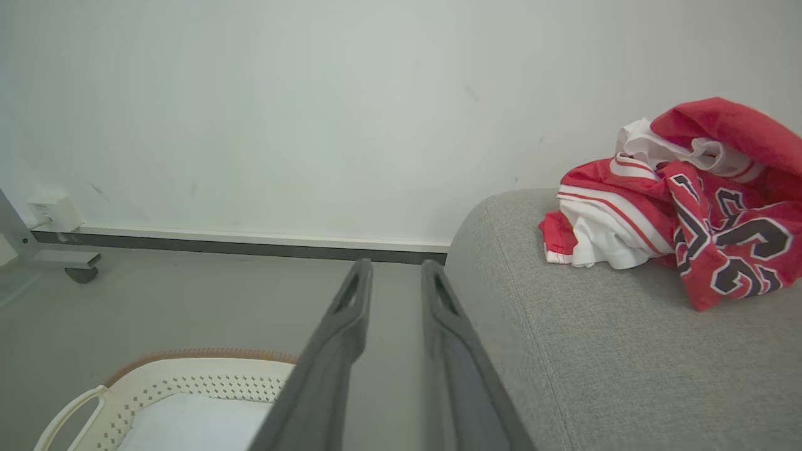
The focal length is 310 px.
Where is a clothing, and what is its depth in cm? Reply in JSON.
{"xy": [692, 196], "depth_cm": 22.4}
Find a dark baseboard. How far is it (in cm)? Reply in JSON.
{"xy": [260, 248], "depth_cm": 81.7}
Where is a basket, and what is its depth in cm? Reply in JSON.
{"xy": [243, 374], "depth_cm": 44.3}
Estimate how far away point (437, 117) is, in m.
0.61
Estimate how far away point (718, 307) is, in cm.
22.8
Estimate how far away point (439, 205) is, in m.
0.72
